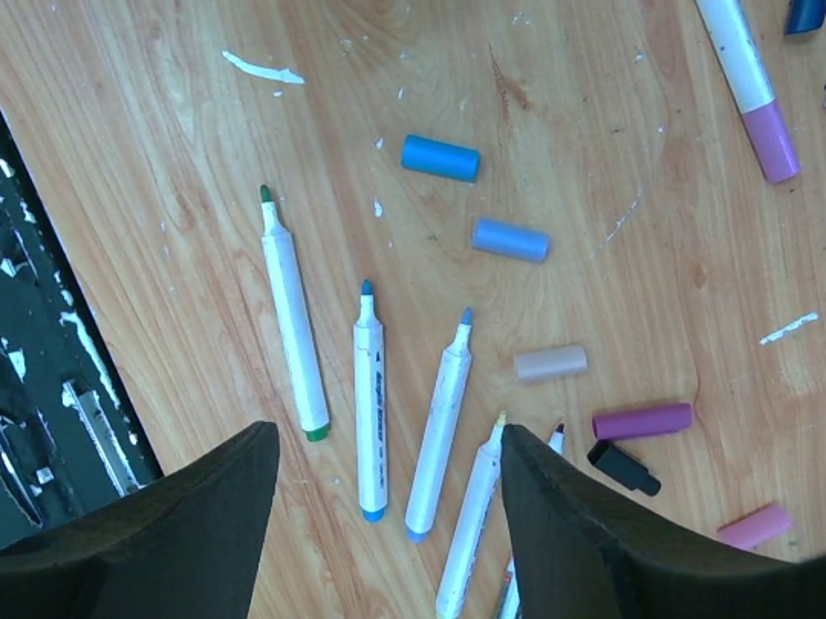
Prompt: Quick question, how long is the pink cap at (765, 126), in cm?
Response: Around 3.0 cm.

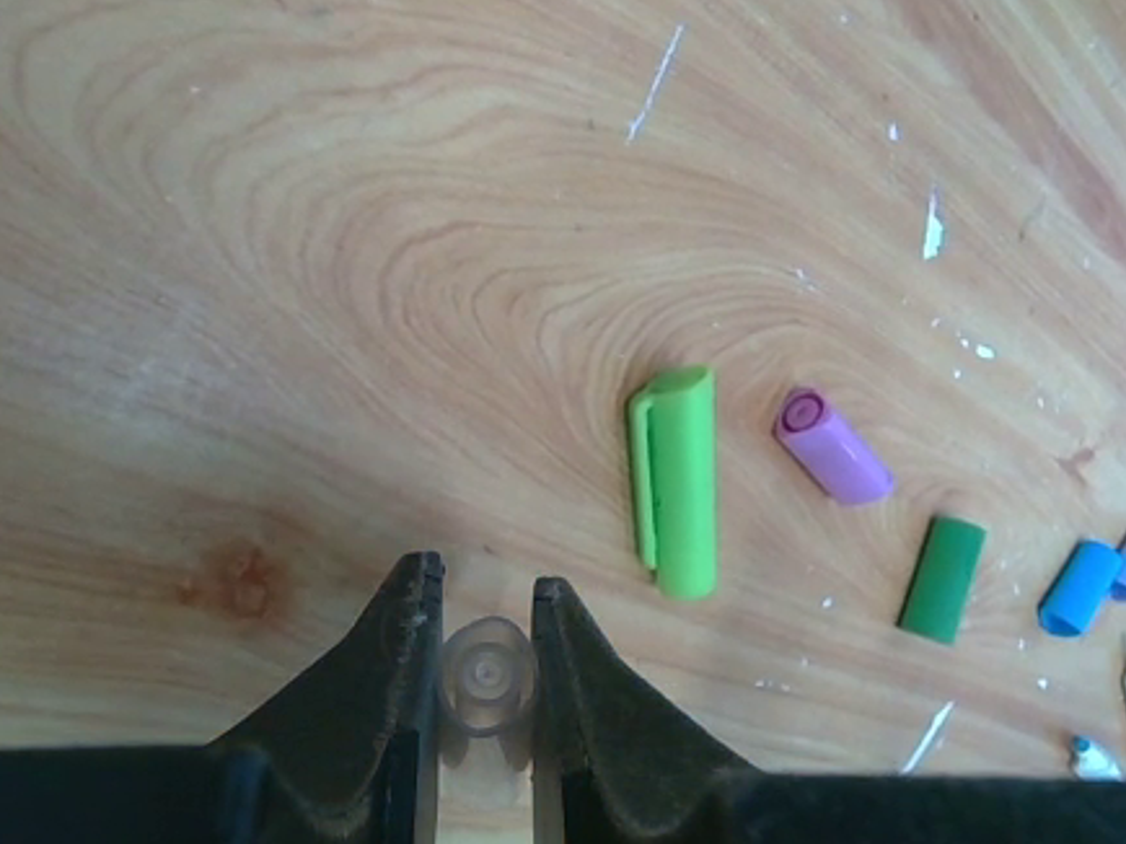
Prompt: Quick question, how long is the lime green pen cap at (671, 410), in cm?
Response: Around 4.2 cm.

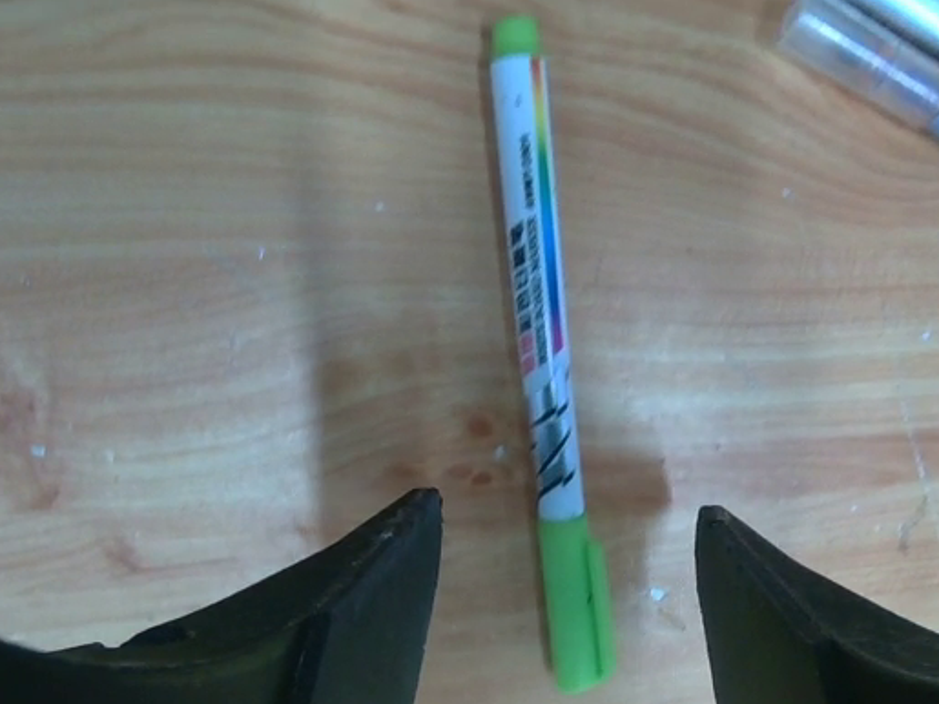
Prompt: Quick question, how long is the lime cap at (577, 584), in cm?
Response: Around 4.0 cm.

